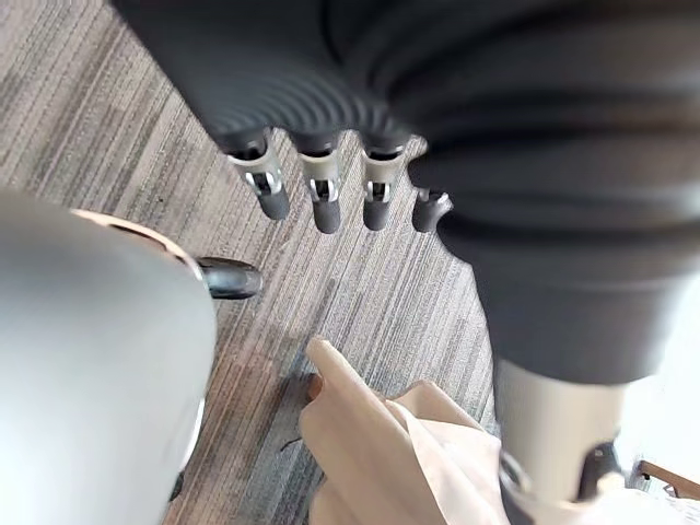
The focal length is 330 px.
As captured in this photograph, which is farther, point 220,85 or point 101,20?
point 101,20

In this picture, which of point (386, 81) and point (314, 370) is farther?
point (314, 370)

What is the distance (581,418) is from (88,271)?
14.6 centimetres

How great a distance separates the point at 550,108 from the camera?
0.045 metres

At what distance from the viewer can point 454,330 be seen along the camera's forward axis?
803 mm

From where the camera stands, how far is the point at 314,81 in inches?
2.82

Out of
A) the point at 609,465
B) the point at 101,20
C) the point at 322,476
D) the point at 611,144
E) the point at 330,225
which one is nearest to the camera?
the point at 611,144

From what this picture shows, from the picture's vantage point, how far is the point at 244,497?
2.025 feet

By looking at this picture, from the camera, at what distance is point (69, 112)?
0.490m

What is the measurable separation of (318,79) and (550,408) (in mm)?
82

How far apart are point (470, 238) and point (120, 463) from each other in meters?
0.133

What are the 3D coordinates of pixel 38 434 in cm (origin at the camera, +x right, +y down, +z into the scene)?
(-8.6, 4.3, 8.8)

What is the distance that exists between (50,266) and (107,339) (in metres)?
0.028

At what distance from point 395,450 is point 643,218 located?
1.327ft

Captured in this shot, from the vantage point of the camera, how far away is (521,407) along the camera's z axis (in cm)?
6.9

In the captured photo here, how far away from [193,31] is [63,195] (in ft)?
1.944

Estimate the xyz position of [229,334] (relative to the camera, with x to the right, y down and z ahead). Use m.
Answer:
(-0.228, 0.106, 0.580)

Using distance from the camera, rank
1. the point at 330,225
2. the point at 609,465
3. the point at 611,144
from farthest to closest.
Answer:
the point at 330,225
the point at 609,465
the point at 611,144

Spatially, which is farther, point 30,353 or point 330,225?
point 330,225

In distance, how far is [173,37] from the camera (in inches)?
2.56

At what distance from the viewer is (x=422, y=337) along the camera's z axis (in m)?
0.762

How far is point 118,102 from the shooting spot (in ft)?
1.689

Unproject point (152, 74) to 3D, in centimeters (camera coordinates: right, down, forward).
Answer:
(-33.2, -31.8, 53.2)
